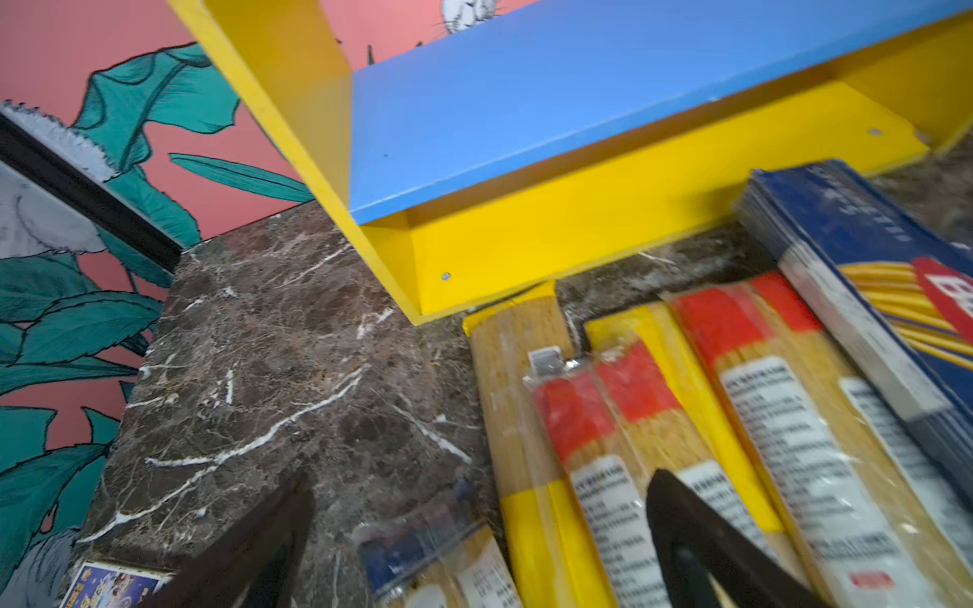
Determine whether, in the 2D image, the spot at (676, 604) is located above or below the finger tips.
Below

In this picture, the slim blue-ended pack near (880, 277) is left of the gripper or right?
Right

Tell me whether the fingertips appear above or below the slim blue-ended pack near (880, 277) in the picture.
Below

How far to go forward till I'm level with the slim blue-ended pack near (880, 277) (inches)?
4.0 in

